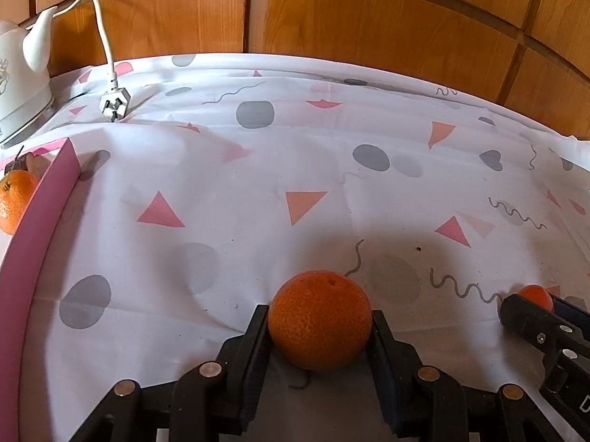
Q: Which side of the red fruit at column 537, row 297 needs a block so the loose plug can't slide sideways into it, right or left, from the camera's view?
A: left
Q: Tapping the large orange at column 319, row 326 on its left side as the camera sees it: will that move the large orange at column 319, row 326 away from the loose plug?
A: yes
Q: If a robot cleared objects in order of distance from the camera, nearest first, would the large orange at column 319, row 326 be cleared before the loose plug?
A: yes
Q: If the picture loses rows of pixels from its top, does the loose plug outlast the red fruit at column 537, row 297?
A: no
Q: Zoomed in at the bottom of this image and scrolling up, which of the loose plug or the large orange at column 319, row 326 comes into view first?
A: the large orange
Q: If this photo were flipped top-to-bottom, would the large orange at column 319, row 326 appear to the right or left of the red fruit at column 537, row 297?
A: left
